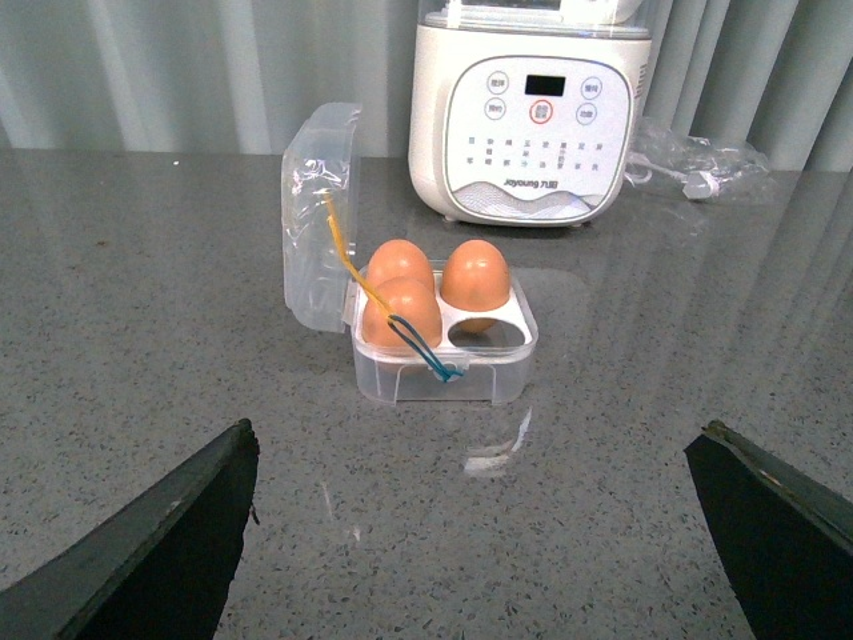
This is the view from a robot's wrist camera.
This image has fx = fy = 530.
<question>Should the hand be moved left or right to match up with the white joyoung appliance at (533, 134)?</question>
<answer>right</answer>
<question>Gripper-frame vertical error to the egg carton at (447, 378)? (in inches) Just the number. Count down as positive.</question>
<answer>3.4</answer>
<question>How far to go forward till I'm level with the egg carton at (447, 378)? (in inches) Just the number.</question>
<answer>5.7</answer>
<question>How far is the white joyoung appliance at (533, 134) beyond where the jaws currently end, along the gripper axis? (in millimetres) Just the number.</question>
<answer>377</answer>
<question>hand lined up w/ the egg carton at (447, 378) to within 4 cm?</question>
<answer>No.</answer>
